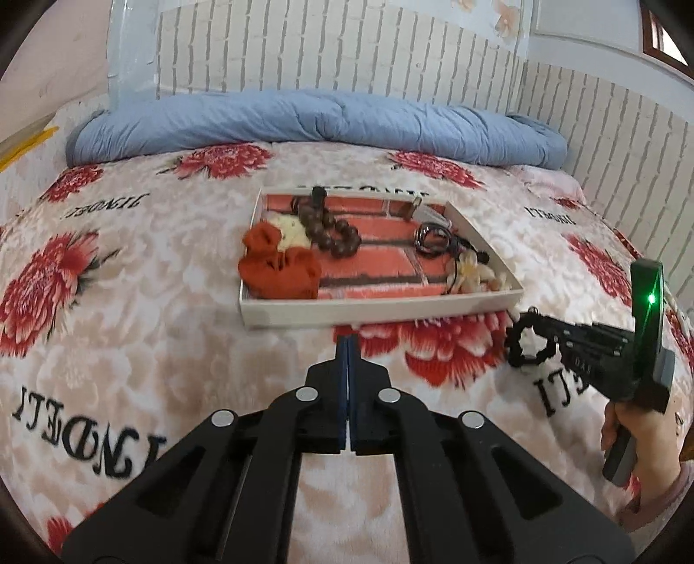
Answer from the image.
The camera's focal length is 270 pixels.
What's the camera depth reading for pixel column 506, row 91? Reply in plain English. Pixel column 506, row 91 sits about 40.1 inches away.
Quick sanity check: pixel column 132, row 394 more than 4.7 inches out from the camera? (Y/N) Y
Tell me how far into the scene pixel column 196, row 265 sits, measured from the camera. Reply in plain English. Close to 11.2 inches.
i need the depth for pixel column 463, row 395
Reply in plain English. About 8.4 inches from the camera.
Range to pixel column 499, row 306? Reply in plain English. Its depth is about 11.5 inches.
